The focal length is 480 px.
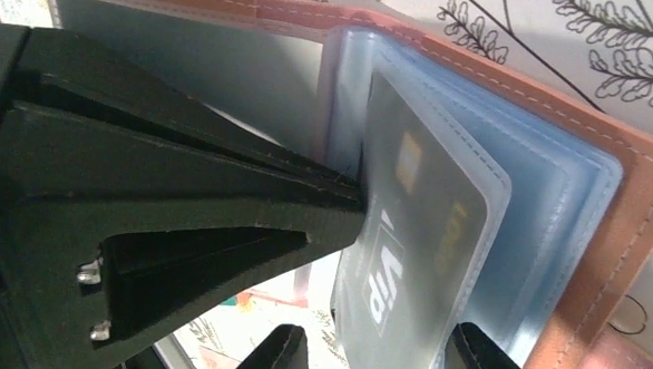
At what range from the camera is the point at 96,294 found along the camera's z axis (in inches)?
3.89

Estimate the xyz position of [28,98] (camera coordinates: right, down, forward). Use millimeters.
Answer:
(-57, -16, 96)

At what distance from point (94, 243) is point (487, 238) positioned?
0.068 meters

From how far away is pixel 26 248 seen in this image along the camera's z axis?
0.082 metres

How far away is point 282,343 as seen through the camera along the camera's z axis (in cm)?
8.3

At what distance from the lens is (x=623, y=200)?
0.075 metres

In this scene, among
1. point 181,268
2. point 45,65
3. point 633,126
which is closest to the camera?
point 633,126

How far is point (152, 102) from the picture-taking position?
10.5 centimetres

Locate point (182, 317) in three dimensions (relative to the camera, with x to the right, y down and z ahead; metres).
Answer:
(-0.034, 0.032, 0.118)

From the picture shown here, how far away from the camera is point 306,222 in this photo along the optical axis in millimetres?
115

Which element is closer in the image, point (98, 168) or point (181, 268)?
point (98, 168)

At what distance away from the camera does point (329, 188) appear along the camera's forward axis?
0.119 meters

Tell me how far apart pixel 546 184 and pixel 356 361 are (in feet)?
0.270

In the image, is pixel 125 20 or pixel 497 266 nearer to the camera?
pixel 497 266

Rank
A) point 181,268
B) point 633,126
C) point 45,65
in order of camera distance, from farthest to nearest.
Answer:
1. point 181,268
2. point 45,65
3. point 633,126

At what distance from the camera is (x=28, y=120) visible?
8.5 cm

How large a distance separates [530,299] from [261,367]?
2.07 inches

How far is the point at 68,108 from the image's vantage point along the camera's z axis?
3.88 inches

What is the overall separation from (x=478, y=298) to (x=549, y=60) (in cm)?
5.1

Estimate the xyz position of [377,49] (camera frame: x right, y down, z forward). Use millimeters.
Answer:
(12, -31, 108)

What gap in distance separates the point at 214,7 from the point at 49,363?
85 mm

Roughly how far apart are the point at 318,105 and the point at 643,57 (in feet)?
0.237
